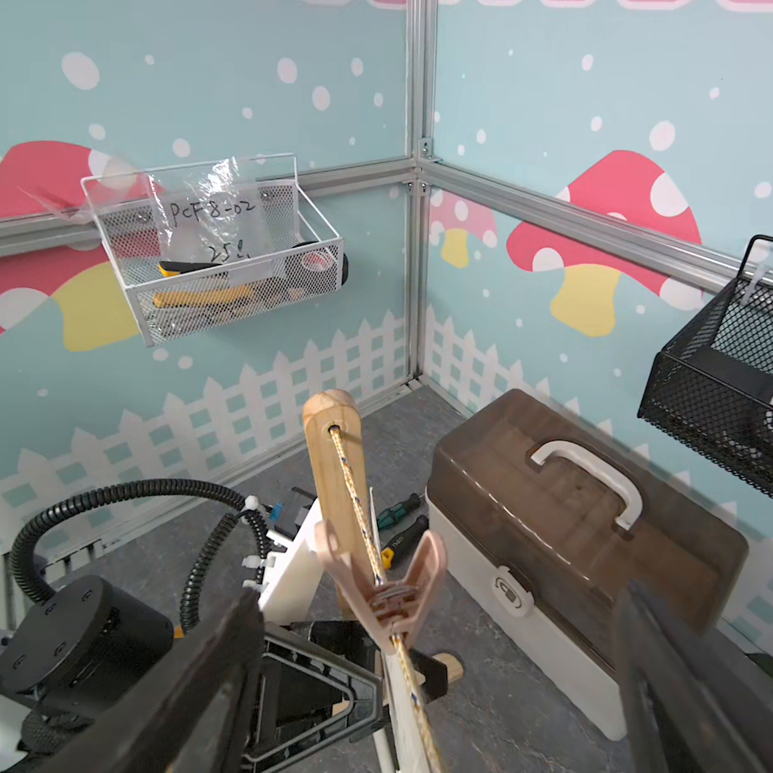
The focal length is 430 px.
**Question:** What forward distance along the approach axis separates the fingertips from the peg seen at (397, 618)? A rough figure will do. Reply in plain English.
**Answer:** Roughly 5 cm.

**Question:** Robot, is the brown-lidded toolbox seen at (558, 507) under 30 cm from your finger tips? Reply YES or NO.
**Answer:** NO

**Question:** If you want to line up with the peg seen at (397, 618), is it a left or a right move? Reply in plain English.
**Answer:** My answer: left.

